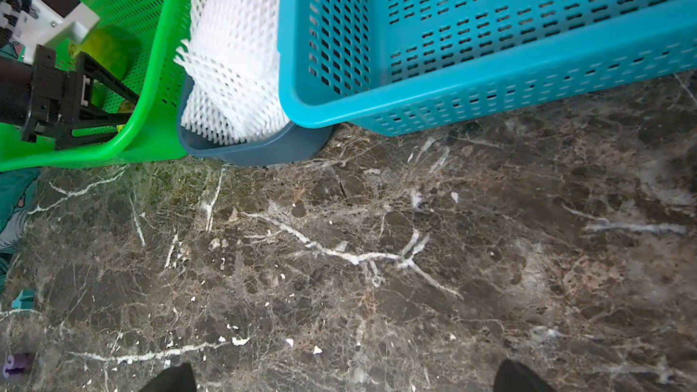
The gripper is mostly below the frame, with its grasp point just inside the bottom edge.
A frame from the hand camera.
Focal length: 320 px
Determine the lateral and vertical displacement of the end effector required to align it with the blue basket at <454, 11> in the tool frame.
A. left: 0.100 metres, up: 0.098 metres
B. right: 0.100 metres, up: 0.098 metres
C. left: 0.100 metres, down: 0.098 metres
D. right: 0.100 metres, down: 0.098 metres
B. right: 0.100 metres, up: 0.098 metres

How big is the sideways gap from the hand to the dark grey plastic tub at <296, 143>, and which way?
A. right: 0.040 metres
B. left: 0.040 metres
B. left: 0.040 metres

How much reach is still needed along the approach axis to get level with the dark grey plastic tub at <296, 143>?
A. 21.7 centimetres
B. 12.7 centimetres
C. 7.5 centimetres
A. 21.7 centimetres

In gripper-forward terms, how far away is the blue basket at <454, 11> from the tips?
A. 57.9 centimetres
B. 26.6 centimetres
B. 26.6 centimetres

